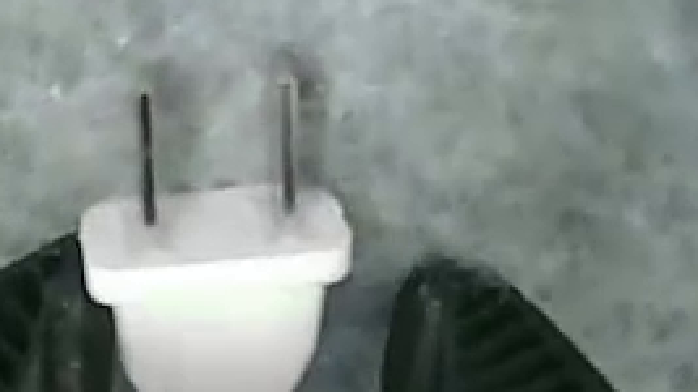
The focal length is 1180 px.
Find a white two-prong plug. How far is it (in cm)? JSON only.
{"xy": [215, 278], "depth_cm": 10.4}
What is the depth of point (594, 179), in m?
0.12
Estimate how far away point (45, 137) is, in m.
0.11
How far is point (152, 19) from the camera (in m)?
0.11
